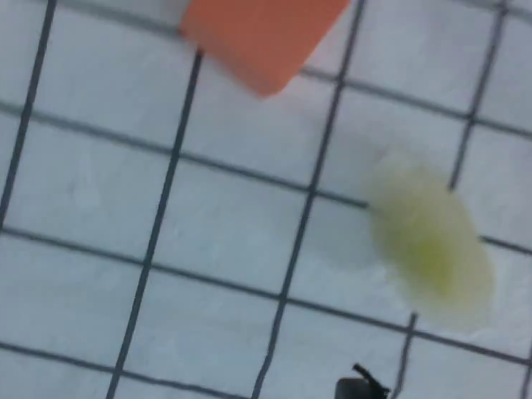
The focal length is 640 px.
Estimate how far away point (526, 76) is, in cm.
23.0
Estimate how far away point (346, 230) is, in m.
0.225
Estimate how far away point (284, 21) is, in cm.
18.4
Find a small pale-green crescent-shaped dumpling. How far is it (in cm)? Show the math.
Position in the image: (429, 245)
Endpoints: (381, 159), (478, 328)
Size in the image = sqrt((478 - 381)**2 + (328 - 159)**2) = 195 px
Physical size ~ 7.1 cm
Depth = focal length * physical size / size in the image = 640 * 7.1 / 195 = 23.3 cm
